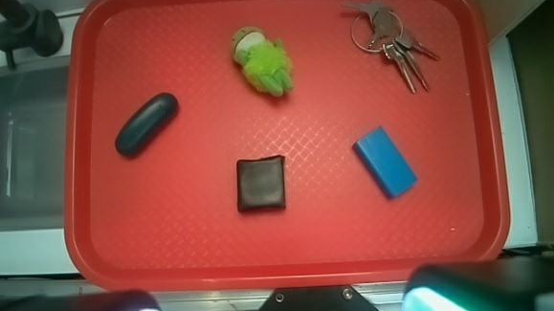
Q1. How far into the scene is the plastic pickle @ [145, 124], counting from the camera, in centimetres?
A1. approx. 27.6cm

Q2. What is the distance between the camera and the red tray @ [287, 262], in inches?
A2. approx. 11.2in

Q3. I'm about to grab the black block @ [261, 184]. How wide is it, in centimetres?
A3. approx. 4.1cm

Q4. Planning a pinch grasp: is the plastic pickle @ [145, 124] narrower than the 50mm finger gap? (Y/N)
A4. Y

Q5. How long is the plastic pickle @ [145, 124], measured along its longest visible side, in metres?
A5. approx. 0.070m

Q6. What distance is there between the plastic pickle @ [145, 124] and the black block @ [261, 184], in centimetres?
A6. approx. 11.6cm

